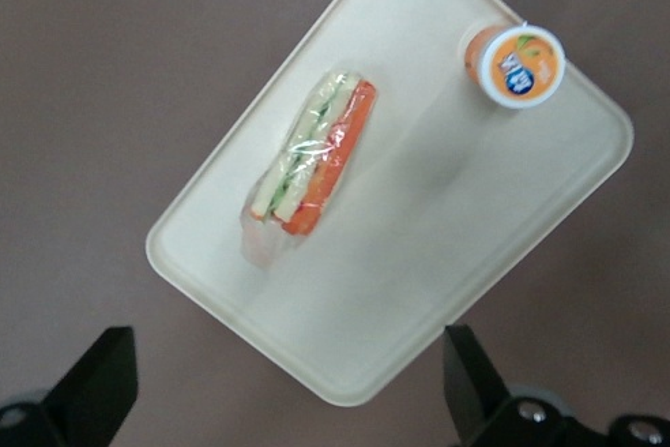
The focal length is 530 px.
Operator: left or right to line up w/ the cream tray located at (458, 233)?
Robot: right
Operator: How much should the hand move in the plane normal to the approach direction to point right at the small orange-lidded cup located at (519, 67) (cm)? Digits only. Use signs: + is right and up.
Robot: [+13.4, +8.3]
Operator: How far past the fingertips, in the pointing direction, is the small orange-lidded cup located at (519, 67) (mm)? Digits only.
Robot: 201
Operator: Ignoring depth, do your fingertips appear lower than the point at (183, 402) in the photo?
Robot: no
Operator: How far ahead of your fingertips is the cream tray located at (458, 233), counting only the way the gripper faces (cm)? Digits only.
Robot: 30.6
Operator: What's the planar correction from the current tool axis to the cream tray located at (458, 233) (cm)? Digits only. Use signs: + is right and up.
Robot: [+12.4, -6.0]
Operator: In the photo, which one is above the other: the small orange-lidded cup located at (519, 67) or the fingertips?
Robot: the small orange-lidded cup located at (519, 67)
